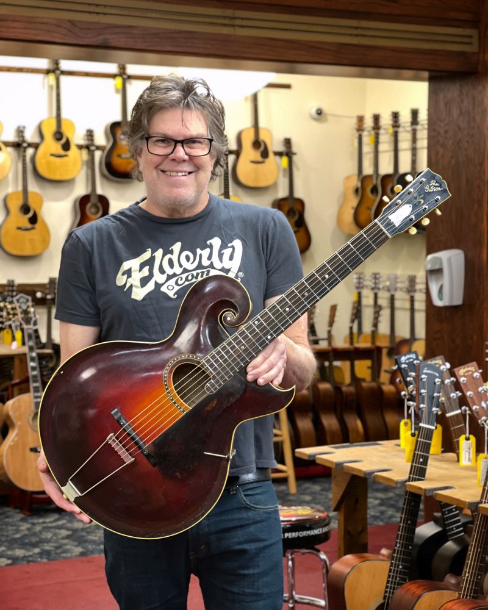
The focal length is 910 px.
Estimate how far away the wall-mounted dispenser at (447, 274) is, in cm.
406.2
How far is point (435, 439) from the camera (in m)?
3.553
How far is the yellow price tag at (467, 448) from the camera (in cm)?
329.7
